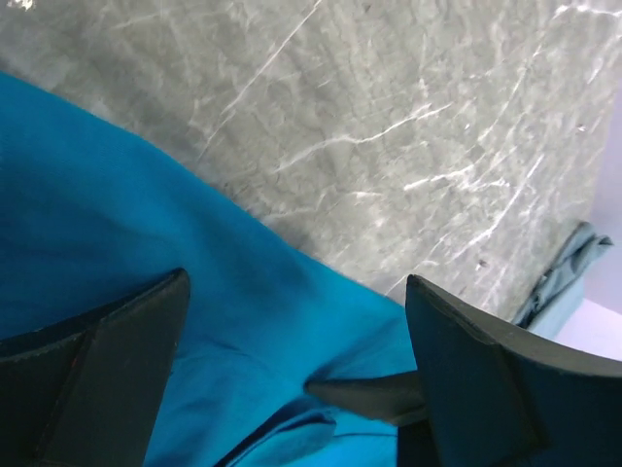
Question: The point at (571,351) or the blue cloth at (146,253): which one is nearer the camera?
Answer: the point at (571,351)

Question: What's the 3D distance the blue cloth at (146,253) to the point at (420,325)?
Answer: 0.098 m

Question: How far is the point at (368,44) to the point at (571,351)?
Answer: 0.143 m

